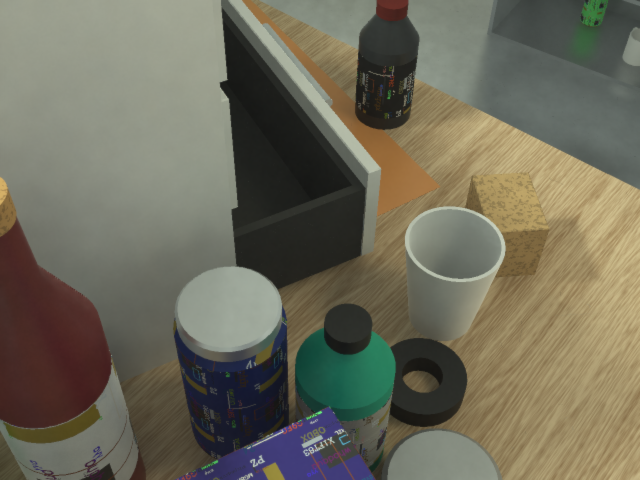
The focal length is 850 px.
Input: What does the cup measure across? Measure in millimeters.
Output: 71mm
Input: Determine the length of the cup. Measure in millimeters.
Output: 108mm
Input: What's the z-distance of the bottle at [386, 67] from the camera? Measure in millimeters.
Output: 823mm
